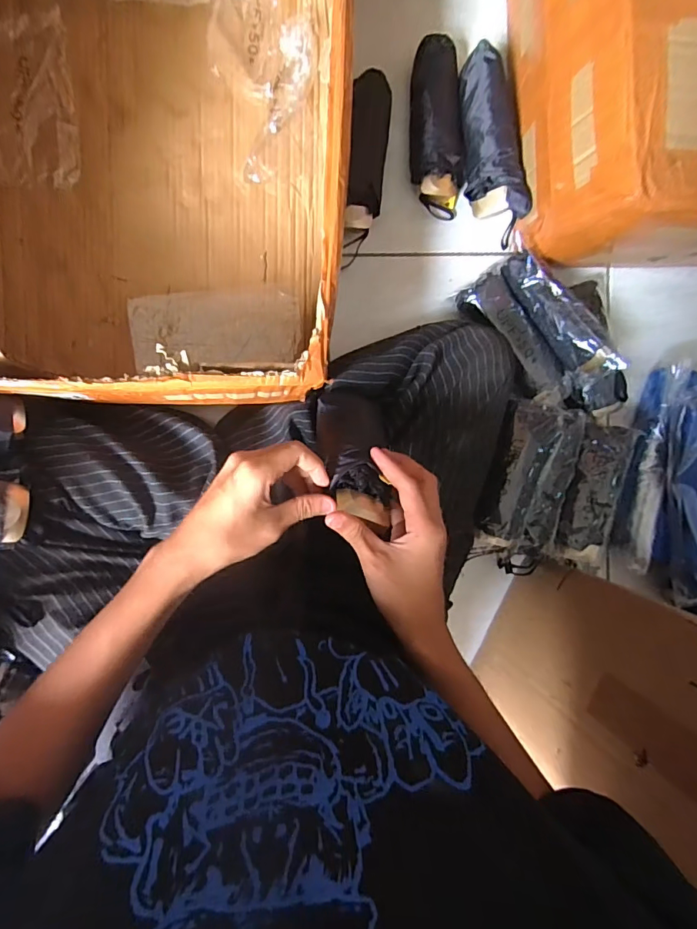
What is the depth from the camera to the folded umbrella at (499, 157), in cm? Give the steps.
Opposite edges: (474, 49), (506, 248)
True size across the view ≈ 24.6 cm
Size in pixels = √((506 − 474)² + (248 − 49)²) = 202 px
Focal length ≈ 450 px
Distance = focal length × true size / size in pixels = 450 × 24.6 / 202 = 54.8 cm
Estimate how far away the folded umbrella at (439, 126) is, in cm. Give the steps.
Opposite edges: (436, 33), (435, 218)
True size across the view ≈ 22.4 cm
Size in pixels = √((436 − 435)² + (218 − 33)²) = 185 px
Distance = focal length × true size / size in pixels = 450 × 22.4 / 185 = 54.5 cm
